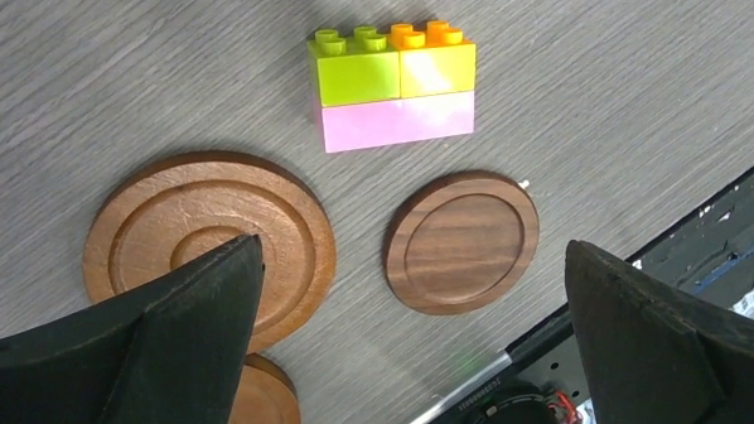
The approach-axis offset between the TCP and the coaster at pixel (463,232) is 3.3 in.
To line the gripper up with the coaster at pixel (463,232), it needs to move 1.0 in to the right.
